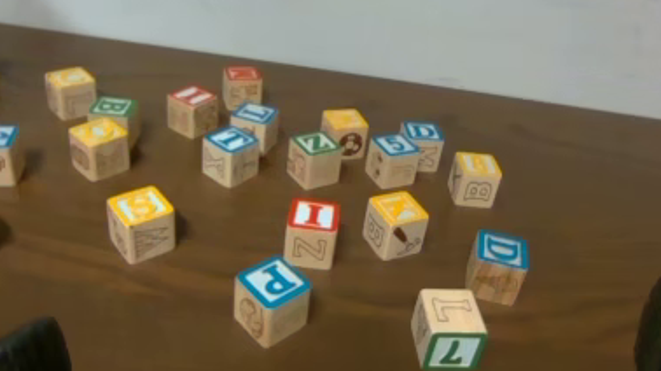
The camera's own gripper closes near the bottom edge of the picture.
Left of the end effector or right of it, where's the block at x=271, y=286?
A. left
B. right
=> A
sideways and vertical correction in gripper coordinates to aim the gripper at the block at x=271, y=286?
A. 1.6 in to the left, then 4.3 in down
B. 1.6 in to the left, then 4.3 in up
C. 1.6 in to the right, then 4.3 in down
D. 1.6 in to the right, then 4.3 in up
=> A
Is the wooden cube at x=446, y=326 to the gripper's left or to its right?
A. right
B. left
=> A
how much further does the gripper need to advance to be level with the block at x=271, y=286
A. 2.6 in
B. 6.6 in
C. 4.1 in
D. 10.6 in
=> B
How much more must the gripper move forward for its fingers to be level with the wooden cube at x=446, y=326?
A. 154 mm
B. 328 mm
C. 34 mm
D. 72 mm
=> A
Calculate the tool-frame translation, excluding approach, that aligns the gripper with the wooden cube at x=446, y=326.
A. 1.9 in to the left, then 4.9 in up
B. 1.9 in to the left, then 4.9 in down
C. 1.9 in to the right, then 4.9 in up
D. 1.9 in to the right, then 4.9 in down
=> D
